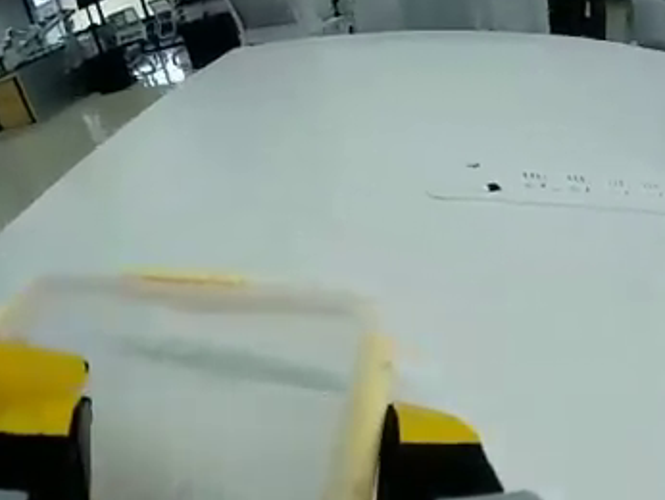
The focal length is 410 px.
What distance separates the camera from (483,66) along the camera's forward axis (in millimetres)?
547

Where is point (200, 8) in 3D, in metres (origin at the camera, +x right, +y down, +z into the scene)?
(-1.275, -2.560, 3.560)

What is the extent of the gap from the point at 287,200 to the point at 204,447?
0.213 m

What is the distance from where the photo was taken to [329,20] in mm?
1925

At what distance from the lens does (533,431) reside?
0.528 ft

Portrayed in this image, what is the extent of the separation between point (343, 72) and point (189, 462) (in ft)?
1.886

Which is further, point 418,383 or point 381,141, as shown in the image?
point 381,141

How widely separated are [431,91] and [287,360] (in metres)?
0.415

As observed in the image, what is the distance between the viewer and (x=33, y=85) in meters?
3.338

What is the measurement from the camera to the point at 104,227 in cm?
32.9

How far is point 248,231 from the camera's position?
0.300 meters

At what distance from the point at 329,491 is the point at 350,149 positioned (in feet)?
1.012

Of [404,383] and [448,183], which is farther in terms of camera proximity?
[448,183]

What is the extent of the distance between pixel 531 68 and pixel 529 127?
233 millimetres

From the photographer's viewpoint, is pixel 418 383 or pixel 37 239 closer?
pixel 418 383

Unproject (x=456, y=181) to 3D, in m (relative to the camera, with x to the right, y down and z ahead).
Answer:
(0.104, -0.053, 0.319)

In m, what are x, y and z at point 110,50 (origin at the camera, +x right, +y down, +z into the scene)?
(-2.540, -2.382, 3.842)

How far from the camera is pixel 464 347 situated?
0.670ft

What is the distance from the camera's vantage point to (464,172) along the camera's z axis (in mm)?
328

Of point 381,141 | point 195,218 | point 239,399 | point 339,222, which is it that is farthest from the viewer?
point 381,141

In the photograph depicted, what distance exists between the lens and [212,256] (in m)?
0.283

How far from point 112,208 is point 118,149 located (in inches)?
6.81

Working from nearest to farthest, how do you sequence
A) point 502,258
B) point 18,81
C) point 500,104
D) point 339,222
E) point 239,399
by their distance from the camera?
point 239,399 < point 502,258 < point 339,222 < point 500,104 < point 18,81
